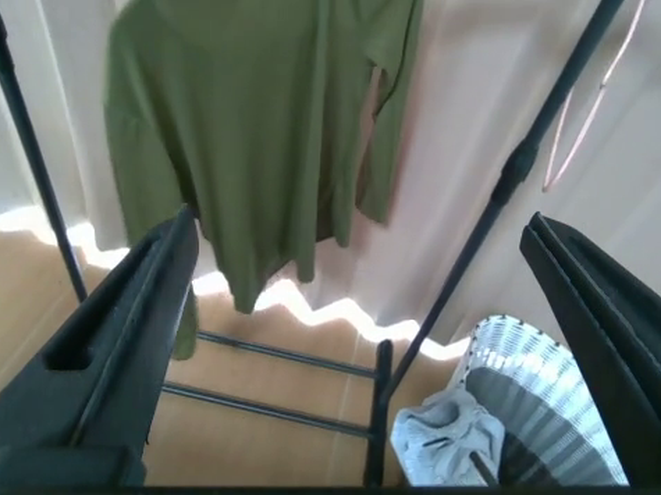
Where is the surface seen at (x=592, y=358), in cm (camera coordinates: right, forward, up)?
(7.1, 12.2, -3.0)

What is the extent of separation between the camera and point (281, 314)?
112.9cm

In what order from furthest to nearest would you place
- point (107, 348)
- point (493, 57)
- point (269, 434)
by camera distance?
point (269, 434) → point (493, 57) → point (107, 348)

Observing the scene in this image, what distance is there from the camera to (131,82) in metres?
0.498

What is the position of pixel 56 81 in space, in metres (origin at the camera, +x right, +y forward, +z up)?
(-0.491, 0.800, 0.298)

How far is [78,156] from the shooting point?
932 millimetres

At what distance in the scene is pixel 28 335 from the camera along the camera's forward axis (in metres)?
0.987

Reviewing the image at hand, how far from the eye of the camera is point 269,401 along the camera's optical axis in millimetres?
1007

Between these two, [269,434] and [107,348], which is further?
[269,434]

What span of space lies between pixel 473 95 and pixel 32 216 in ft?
3.452

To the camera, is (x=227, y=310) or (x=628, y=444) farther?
(x=227, y=310)

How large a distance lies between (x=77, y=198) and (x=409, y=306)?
2.830 ft

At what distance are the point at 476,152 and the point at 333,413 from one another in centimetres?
63.9

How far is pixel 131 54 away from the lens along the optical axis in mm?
477

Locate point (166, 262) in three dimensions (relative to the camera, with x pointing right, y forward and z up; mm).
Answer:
(-48, 133, -4)

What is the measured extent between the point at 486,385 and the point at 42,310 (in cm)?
99.1

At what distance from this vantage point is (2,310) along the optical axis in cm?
100.6

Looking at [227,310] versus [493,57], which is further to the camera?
[227,310]

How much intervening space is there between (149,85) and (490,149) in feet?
1.993

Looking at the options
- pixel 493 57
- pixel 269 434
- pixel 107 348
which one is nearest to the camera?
pixel 107 348

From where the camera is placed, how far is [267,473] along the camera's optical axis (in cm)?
93.4

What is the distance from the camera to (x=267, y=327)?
1.101m

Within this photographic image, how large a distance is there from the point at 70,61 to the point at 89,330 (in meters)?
0.838
